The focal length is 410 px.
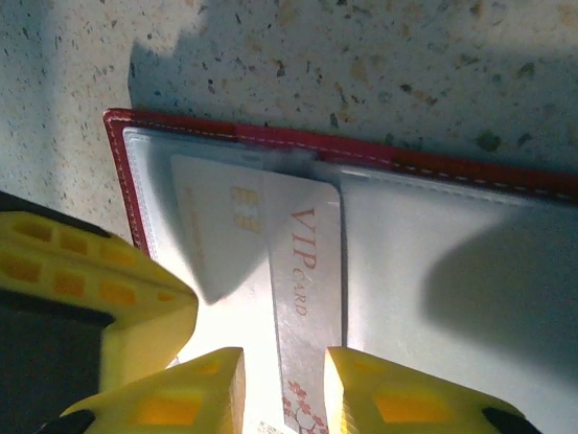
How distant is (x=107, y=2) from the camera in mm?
120

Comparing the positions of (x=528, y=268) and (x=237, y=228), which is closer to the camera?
(x=528, y=268)

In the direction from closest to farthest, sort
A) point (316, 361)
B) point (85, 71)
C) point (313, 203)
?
point (313, 203)
point (316, 361)
point (85, 71)

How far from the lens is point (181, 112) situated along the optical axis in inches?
4.66

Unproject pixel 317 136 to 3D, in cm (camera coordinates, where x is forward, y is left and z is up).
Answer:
(9.2, -0.6, 1.8)

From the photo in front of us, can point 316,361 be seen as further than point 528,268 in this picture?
Yes

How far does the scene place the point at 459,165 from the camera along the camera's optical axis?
7.4cm

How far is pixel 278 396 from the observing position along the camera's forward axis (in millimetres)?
141

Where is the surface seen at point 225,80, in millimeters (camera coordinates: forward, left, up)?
(103, 16, 35)

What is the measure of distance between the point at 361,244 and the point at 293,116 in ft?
0.108

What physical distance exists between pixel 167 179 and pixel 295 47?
6.0 cm

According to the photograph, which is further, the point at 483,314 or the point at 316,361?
the point at 316,361

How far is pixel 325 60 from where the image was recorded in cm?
8.3

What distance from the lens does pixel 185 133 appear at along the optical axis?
0.381ft

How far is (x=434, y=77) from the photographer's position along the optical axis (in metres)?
0.072

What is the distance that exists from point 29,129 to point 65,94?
0.054 metres

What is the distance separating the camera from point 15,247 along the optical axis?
3.84 inches

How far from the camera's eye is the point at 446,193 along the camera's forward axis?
7.6cm

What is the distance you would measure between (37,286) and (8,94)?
0.501 feet

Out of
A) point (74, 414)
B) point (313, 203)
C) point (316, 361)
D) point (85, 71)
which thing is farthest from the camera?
point (85, 71)

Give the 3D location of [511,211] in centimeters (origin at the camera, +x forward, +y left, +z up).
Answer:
(7.1, -3.8, 0.1)

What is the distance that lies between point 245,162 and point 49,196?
0.525ft

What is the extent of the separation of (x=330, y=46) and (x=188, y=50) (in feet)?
0.145
